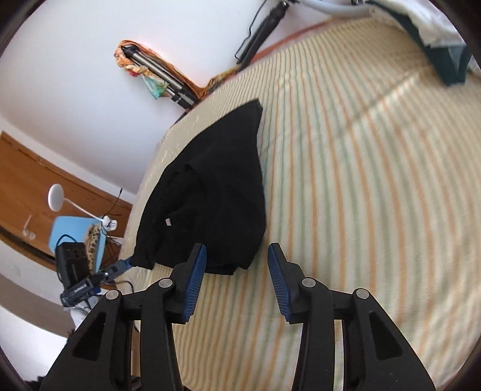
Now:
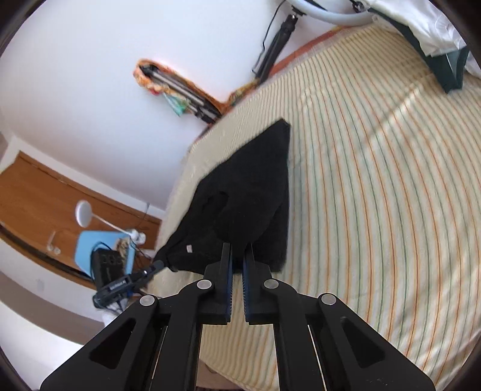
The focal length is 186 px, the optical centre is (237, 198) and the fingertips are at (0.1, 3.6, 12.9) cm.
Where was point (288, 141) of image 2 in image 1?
[258, 126]
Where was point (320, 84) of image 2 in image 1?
[302, 68]
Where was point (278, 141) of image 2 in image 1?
[250, 125]
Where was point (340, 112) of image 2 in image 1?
[320, 95]
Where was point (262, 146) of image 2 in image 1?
[231, 129]
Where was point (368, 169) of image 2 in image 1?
[347, 158]
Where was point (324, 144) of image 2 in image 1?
[297, 130]
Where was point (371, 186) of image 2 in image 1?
[350, 178]
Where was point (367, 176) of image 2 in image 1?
[346, 166]
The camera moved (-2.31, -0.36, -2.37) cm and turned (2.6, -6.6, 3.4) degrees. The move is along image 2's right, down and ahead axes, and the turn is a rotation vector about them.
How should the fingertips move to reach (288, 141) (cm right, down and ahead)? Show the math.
In image 1: (258, 126)
Lens distortion: too large to triangulate
Depth by eye ≈ 21.9 cm
Right of the camera ≈ 6.5 cm
Down from the camera ≈ -7.2 cm
Offset = (right, down, depth) - fingertips = (6.5, -7.2, 21.9) - (0.1, 3.6, 12.9) = (6.4, -10.8, 9.0) cm
Between the fingers? no
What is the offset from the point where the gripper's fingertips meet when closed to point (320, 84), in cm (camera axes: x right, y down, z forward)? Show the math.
In image 1: (302, 68)
Lens distortion: too large to triangulate
Depth by eye ≈ 21.4 cm
Right of the camera ≈ 12.3 cm
Down from the camera ≈ -16.9 cm
Offset = (right, down, depth) - fingertips = (12.3, -16.9, 21.4) - (0.1, 3.6, 12.9) = (12.2, -20.5, 8.5) cm
Between the fingers? no
